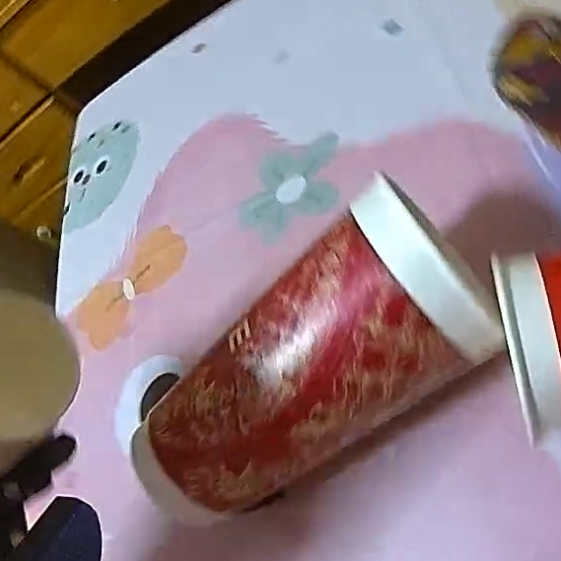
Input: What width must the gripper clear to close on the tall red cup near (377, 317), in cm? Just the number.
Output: 7.1
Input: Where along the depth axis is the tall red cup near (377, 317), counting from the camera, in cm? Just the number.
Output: 21.7
